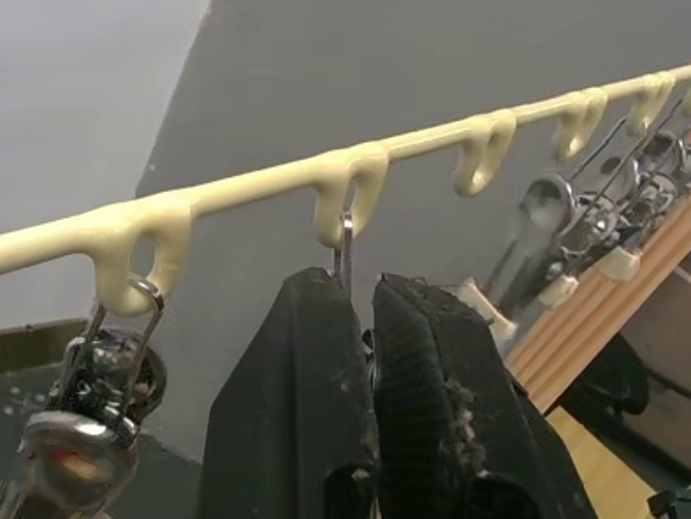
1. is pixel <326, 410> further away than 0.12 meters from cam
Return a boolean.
False
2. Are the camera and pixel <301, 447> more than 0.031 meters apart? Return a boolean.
True
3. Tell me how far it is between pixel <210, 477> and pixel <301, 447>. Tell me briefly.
Straight line: 0.011 meters.
